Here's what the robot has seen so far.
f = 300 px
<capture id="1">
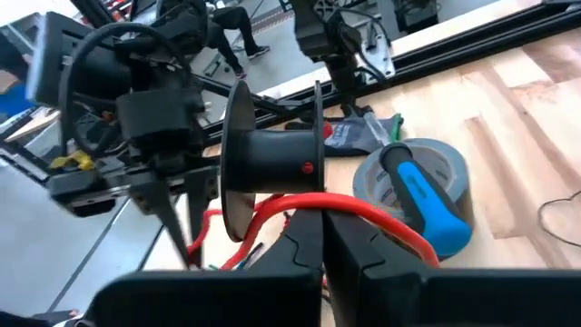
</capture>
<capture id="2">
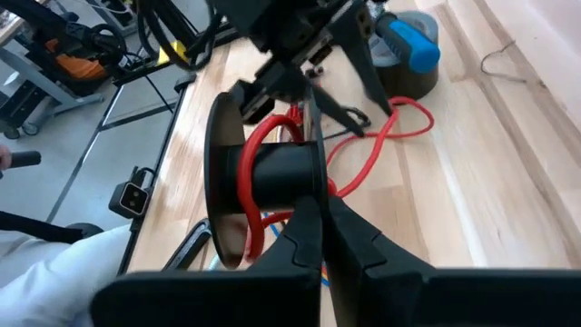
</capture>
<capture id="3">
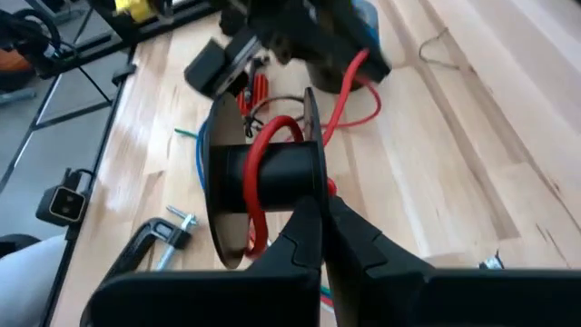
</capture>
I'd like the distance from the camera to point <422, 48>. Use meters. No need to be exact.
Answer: about 0.40 metres
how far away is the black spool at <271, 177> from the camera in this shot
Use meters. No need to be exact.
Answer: about 0.12 metres
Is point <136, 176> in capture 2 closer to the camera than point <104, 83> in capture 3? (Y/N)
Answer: Y
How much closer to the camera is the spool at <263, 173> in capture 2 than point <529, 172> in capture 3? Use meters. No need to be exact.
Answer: 0.16 metres
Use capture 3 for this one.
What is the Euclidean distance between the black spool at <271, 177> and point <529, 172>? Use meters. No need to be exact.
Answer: about 0.29 metres
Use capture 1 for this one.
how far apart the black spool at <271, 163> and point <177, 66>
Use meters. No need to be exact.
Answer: about 0.21 metres
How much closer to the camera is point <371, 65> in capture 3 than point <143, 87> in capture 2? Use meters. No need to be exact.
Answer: 2.38 metres
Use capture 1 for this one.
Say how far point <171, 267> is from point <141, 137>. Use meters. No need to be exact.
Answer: about 0.30 metres
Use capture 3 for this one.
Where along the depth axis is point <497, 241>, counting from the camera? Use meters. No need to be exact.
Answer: about 0.26 metres
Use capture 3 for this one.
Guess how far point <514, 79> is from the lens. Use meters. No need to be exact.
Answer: about 0.34 metres
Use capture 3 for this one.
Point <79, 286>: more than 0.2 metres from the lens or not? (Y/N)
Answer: Y
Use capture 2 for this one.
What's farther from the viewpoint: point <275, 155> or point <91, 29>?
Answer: point <91, 29>
